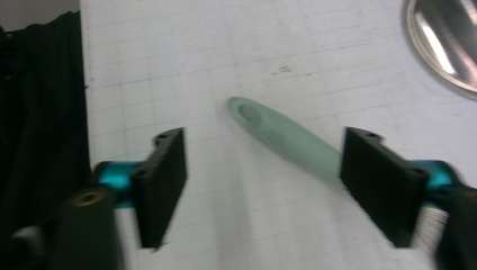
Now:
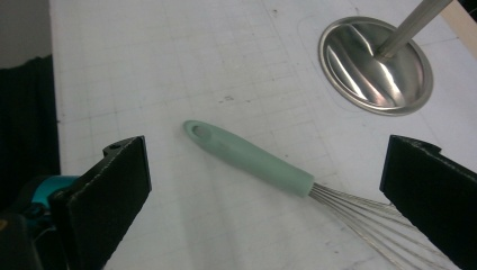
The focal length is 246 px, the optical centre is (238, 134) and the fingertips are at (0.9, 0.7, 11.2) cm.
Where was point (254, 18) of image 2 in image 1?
out of view
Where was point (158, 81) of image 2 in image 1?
[199, 44]
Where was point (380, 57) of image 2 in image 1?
out of view
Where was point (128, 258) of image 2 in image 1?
[162, 251]
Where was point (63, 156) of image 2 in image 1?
[91, 128]
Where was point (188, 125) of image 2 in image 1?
[234, 103]
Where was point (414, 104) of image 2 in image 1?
out of view
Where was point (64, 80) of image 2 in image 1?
[93, 38]
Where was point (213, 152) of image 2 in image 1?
[261, 139]
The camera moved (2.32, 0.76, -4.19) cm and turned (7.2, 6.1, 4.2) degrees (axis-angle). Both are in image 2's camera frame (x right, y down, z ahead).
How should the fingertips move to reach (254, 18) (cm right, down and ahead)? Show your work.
In image 1: out of view, so can't triangulate
Estimated depth: about 30.6 cm
Right of the camera: about 2.1 cm
Down from the camera: about -14.6 cm
From the fingertips = (right, down, depth) - fingertips = (2.1, -14.6, 30.6) - (0.9, 0.7, 11.2) = (1.2, -15.3, 19.4) cm
Between the fingers? no
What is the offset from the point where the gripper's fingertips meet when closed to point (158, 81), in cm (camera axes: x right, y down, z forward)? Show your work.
In image 1: (199, 44)
Lens distortion: small, but there's too little parallax to triangulate reliably
Estimated depth: about 25.5 cm
Right of the camera = (x - centre x) * depth / focal length = (158 - 238) * 25.5 / 246 = -8.3 cm
Down from the camera = (y - centre y) * depth / focal length = (81 - 134) * 25.5 / 246 = -5.5 cm
From the fingertips = (right, down, depth) - fingertips = (-8.3, -5.5, 25.5) - (0.9, 0.7, 11.2) = (-9.2, -6.2, 14.3) cm
Between the fingers? no
